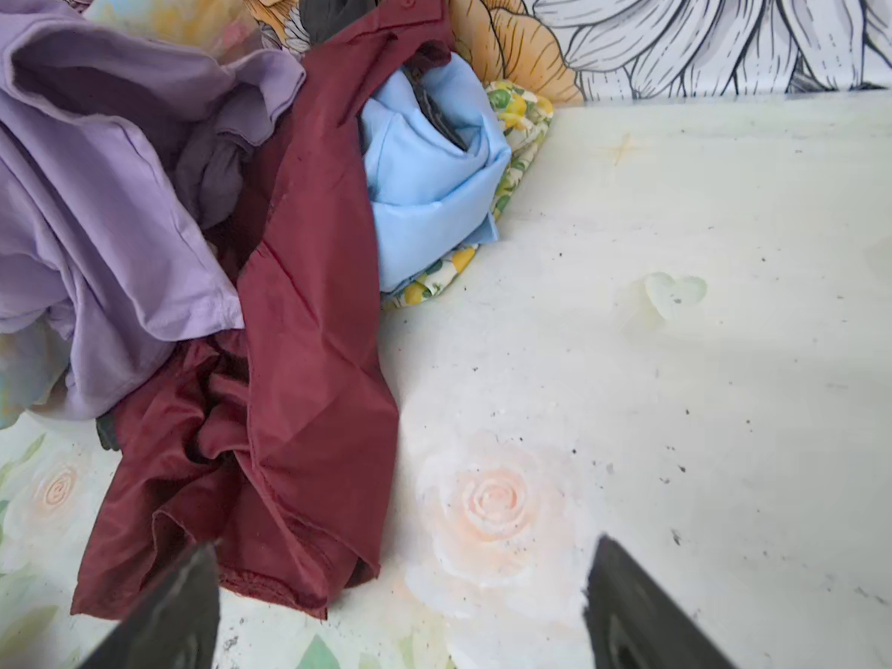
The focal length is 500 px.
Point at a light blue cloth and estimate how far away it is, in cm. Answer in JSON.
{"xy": [428, 177], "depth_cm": 30.8}
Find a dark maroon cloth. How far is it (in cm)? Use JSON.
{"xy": [289, 349], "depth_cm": 30.5}
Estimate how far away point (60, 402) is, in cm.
34.4
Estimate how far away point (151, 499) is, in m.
0.318
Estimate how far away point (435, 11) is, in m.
0.431
